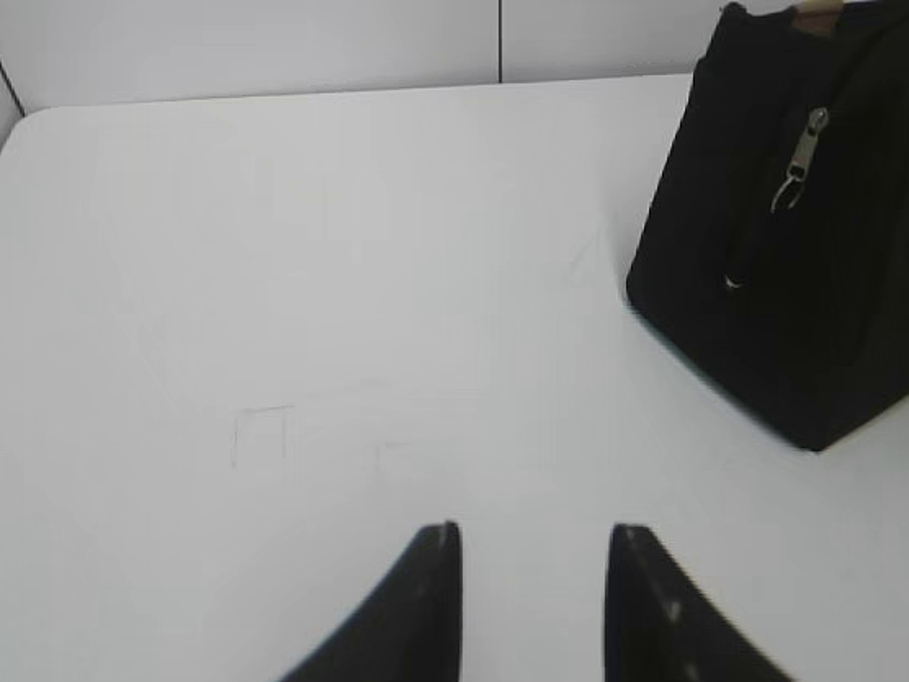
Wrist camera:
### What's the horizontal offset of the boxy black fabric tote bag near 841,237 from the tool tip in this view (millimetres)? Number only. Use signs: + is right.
+132

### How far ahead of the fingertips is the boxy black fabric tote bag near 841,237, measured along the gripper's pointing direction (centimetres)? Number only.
24.1

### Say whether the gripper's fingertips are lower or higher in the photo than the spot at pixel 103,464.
lower

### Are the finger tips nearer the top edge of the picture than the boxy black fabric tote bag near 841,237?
no

